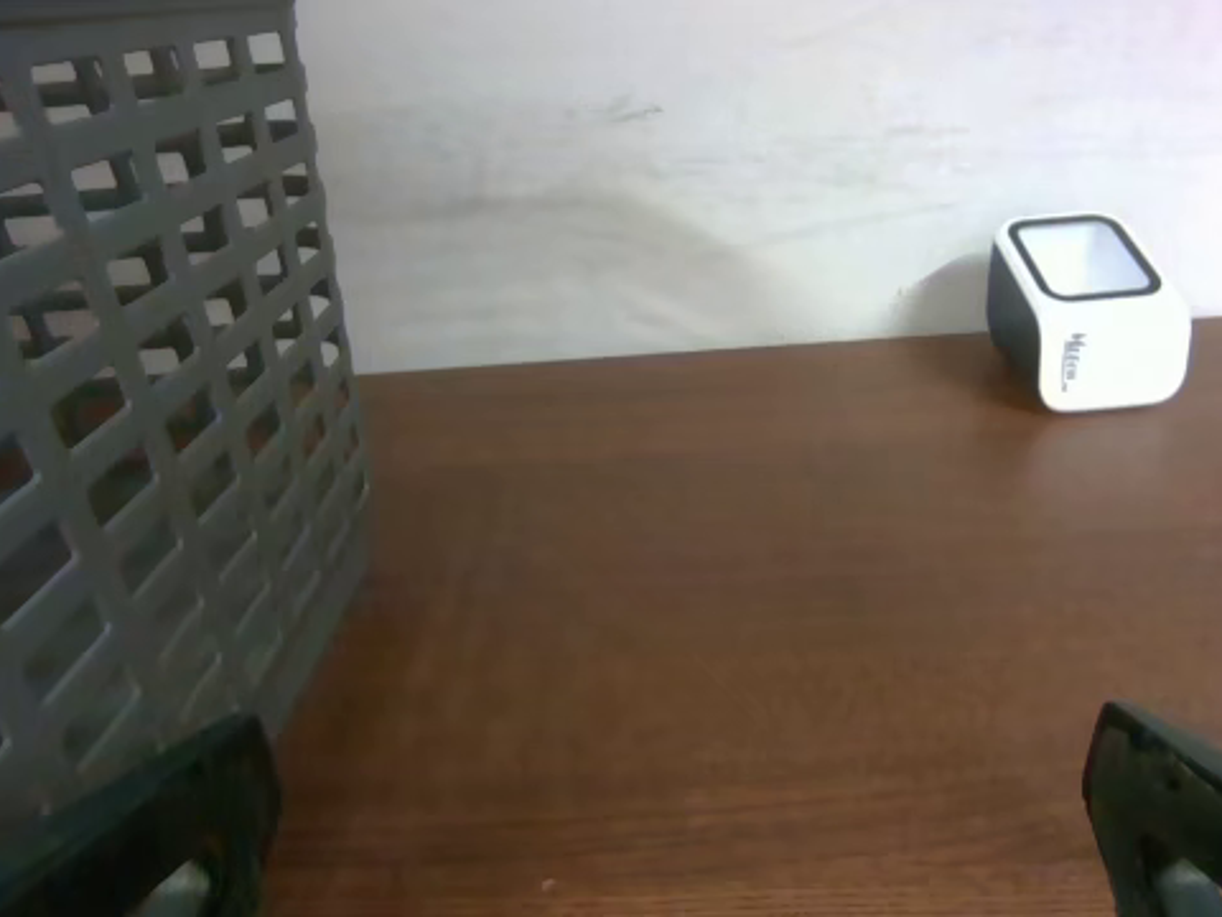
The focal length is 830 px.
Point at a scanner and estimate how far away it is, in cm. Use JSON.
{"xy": [1088, 312], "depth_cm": 48.1}
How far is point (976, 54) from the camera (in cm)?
53.4
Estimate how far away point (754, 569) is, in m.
0.400
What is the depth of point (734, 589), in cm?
38.8
